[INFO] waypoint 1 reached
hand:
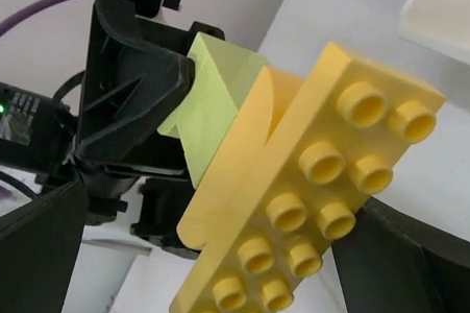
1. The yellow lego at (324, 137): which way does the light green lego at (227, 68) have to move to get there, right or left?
Right.
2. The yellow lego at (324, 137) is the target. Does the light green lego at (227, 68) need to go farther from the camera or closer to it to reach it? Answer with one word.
Closer.
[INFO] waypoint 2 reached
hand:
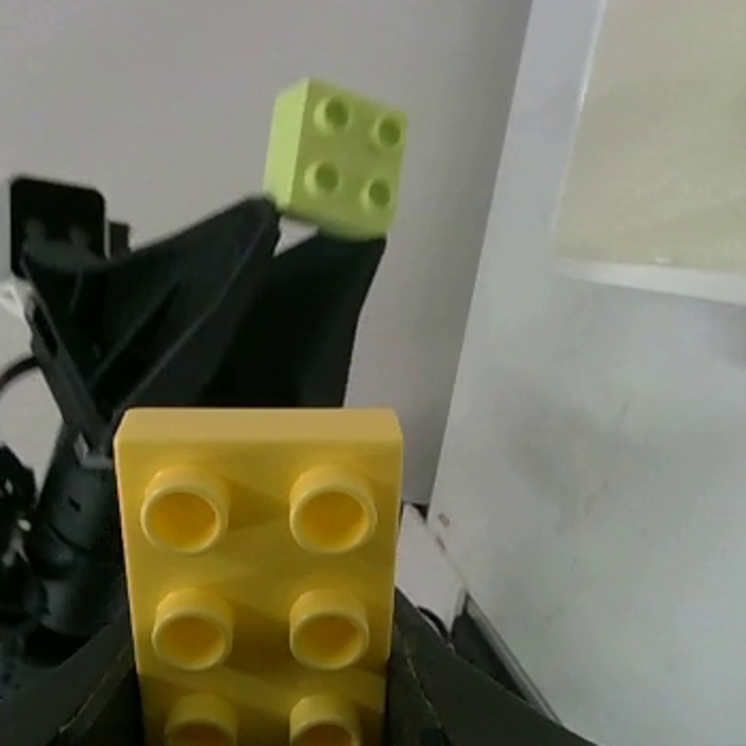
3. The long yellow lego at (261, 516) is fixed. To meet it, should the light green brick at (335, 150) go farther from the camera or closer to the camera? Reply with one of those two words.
Closer.
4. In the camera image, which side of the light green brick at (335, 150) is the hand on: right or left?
Left.
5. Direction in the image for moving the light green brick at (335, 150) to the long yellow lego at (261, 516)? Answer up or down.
Down.
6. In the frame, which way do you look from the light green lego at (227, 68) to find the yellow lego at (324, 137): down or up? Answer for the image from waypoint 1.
Down.
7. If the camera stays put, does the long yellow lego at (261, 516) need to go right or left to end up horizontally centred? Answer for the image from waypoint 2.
Right.
